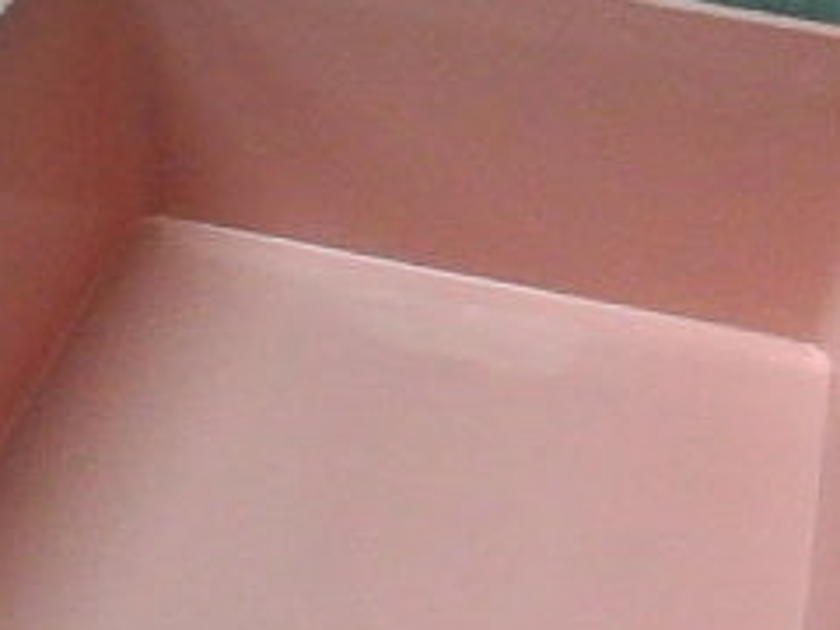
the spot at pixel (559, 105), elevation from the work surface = 6.7 centimeters
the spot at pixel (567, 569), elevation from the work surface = 0.0 centimeters
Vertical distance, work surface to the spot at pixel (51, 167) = 5.1 centimeters
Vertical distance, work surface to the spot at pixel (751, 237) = 3.6 centimeters
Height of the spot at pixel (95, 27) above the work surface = 7.2 centimeters
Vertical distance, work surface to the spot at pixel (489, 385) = 0.0 centimeters
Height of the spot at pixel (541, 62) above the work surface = 7.9 centimeters
